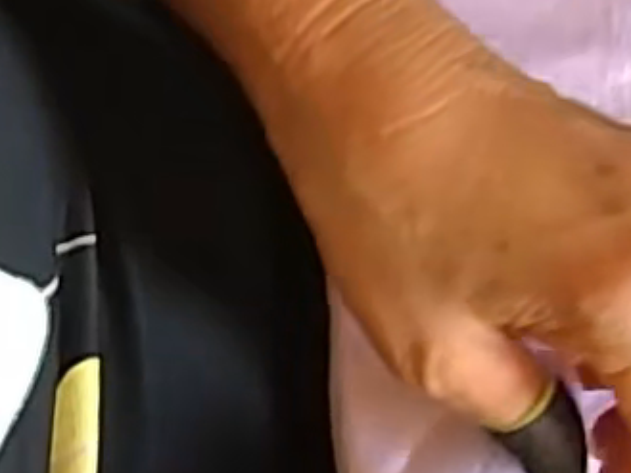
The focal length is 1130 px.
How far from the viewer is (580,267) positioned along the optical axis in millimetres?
228

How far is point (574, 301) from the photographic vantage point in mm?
229

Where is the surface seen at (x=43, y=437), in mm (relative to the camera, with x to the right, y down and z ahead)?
(-62, 46, 255)

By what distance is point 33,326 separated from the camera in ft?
0.831

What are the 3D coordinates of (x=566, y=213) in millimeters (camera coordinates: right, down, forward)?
(51, -5, 233)

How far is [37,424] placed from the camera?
0.832ft

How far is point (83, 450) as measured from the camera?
267 millimetres

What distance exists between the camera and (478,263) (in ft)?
0.775

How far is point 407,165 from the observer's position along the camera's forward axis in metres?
0.237

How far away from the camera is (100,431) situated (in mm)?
270

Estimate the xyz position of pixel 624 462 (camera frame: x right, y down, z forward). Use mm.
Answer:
(72, 53, 265)

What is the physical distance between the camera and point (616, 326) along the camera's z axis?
0.751 feet
